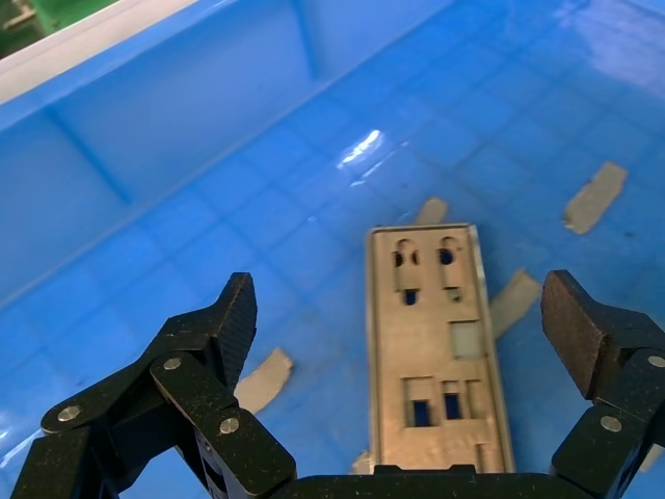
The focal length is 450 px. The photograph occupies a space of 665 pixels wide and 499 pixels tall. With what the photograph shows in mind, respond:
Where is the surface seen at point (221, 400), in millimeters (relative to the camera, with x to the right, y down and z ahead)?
(-22, 30, 92)

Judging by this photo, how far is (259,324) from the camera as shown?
193 mm

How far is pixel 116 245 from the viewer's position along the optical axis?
0.741 feet

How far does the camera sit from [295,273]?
204mm

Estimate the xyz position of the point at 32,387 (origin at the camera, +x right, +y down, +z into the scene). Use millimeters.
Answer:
(-123, 57, 194)

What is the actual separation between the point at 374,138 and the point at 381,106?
0.080ft

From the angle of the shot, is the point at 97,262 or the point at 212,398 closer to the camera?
the point at 212,398

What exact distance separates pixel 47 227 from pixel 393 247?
0.15 meters

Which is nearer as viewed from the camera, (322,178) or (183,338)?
(183,338)

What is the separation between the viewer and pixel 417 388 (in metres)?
0.16

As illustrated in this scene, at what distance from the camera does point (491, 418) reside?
15.1 cm

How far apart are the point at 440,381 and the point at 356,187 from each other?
105 millimetres

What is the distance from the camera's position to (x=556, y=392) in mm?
160

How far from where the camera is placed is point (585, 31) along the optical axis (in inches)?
10.32

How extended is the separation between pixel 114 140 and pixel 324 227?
0.10m

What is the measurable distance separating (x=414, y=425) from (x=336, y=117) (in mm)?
167

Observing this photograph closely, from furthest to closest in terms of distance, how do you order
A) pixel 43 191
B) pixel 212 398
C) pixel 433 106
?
1. pixel 433 106
2. pixel 43 191
3. pixel 212 398

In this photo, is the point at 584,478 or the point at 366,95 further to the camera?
the point at 366,95

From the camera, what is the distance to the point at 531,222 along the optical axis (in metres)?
0.20

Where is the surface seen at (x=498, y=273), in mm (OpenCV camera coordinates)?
(71, 11, 189)

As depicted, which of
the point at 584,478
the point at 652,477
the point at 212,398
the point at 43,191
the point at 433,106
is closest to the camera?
the point at 584,478

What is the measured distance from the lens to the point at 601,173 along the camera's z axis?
208mm

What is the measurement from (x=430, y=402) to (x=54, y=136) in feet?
0.59
